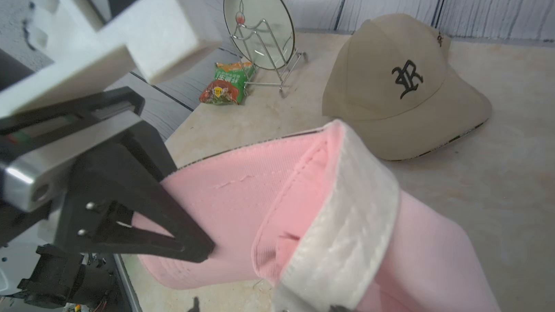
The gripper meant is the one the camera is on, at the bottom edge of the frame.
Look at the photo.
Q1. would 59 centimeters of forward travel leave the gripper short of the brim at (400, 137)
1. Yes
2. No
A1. 2. No

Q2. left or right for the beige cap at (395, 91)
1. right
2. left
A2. 1. right

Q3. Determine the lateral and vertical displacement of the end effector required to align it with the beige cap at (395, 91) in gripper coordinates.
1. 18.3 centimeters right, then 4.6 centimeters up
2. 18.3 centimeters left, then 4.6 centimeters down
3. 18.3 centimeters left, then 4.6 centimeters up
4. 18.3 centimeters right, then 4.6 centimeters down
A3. 1. 18.3 centimeters right, then 4.6 centimeters up

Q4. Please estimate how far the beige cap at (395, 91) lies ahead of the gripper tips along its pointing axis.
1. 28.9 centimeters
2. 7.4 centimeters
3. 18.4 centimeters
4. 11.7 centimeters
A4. 1. 28.9 centimeters

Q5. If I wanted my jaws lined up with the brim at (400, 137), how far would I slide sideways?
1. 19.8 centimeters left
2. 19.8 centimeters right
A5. 2. 19.8 centimeters right

